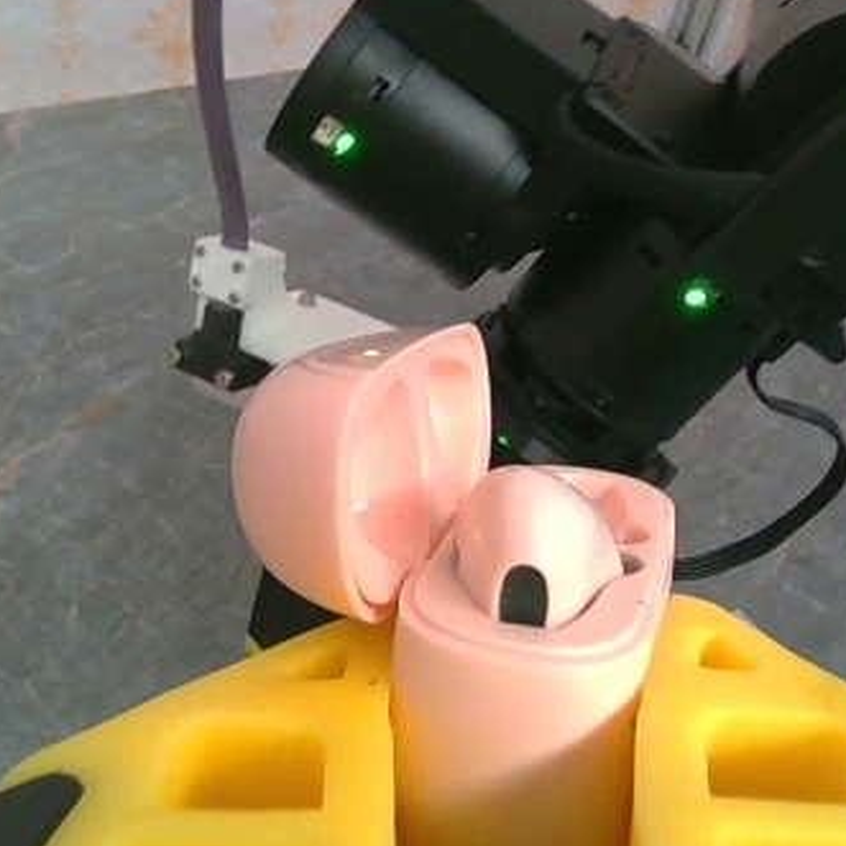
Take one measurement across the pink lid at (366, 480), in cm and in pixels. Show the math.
Actual span: about 2.4 cm
Opposite edges: (351, 340), (381, 617)
Span in the image = sqrt((381 - 351)^2 + (617 - 340)^2) = 279 px
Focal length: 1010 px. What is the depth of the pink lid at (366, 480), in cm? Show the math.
Depth = focal length * actual span / span in the image = 1010 * 2.4 / 279 = 8.7 cm
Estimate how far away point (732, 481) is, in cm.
49.1
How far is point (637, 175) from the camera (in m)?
0.20
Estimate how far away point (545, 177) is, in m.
0.22
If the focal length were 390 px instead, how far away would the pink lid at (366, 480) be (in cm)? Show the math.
Depth = focal length * actual span / span in the image = 390 * 2.4 / 279 = 3.4 cm
